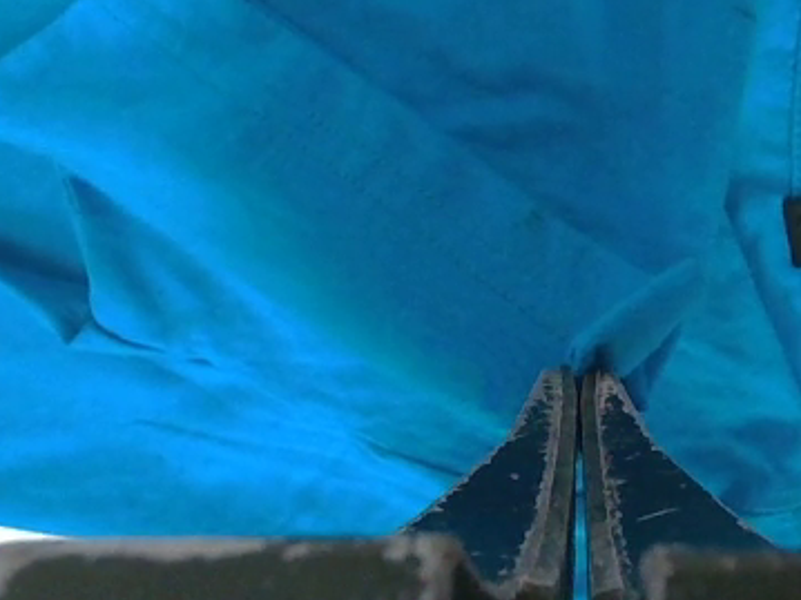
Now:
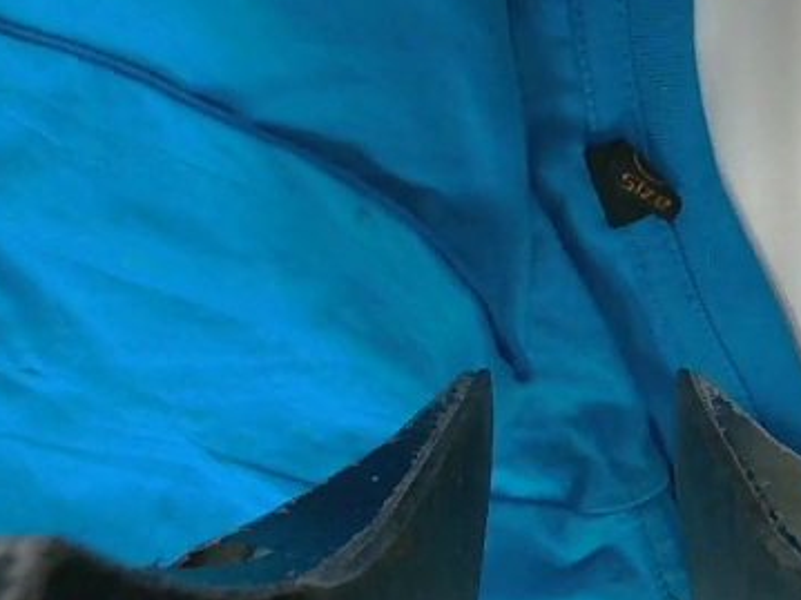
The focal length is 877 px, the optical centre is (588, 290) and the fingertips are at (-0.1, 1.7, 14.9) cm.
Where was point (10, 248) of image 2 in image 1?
[198, 251]
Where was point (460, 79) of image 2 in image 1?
[682, 128]
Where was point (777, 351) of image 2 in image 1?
out of view
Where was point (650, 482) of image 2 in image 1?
out of view
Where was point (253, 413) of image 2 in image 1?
[422, 412]
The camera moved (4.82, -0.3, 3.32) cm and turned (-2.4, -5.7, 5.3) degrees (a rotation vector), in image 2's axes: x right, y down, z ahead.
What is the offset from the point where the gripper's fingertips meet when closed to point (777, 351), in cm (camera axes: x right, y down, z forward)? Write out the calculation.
Match in image 1: out of view, so can't triangulate
Depth by eye ≈ 17.5 cm
Right of the camera = (x - centre x) × depth / focal length = (777 - 588) × 17.5 / 877 = 3.8 cm
Down from the camera = (y - centre y) × depth / focal length = (351 - 290) × 17.5 / 877 = 1.2 cm
From the fingertips = (right, down, depth) - fingertips = (3.8, 1.2, 17.5) - (-0.1, 1.7, 14.9) = (3.9, -0.5, 2.6) cm
Between the fingers? no
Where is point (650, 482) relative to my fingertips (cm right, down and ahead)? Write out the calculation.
Match in image 1: out of view, so can't triangulate
Depth by eye ≈ 18.0 cm
Right of the camera = (x - centre x) × depth / focal length = (650 - 588) × 18.0 / 877 = 1.3 cm
Down from the camera = (y - centre y) × depth / focal length = (482 - 290) × 18.0 / 877 = 3.9 cm
From the fingertips = (right, down, depth) - fingertips = (1.3, 3.9, 18.0) - (-0.1, 1.7, 14.9) = (1.4, 2.2, 3.1) cm
Between the fingers? no
